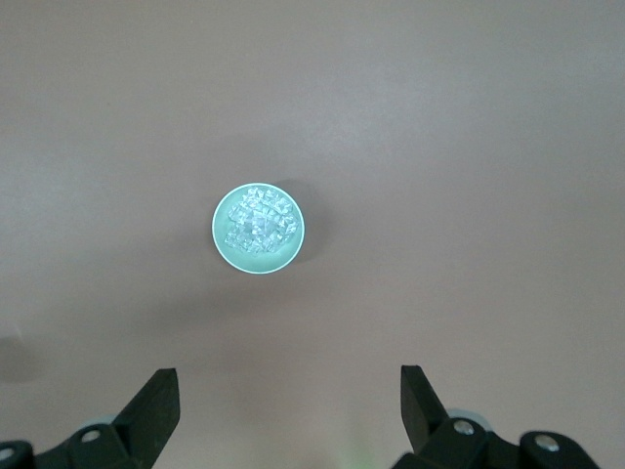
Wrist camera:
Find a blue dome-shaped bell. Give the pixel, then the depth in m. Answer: Not in frame
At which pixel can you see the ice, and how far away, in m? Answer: <259, 223>, 0.583 metres
